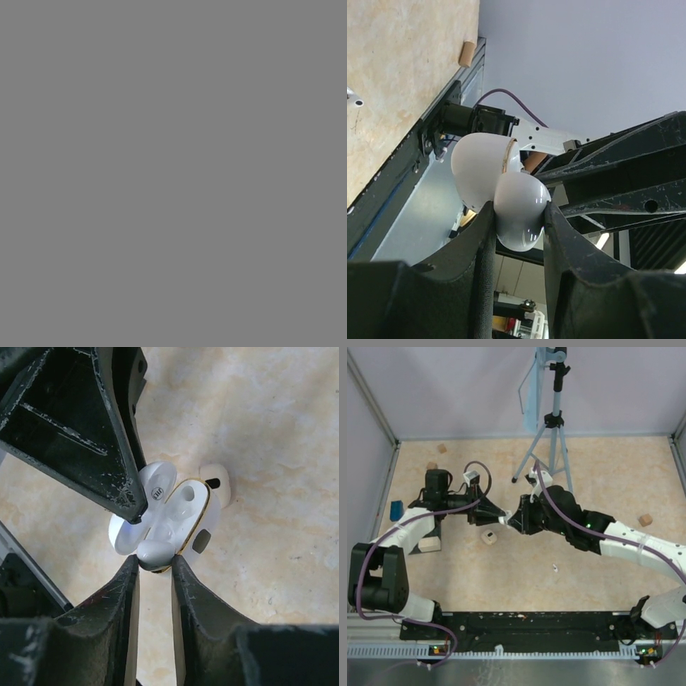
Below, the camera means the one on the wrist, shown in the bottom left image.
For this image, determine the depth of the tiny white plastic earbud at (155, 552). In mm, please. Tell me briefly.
Roughly 146 millimetres from the viewpoint.

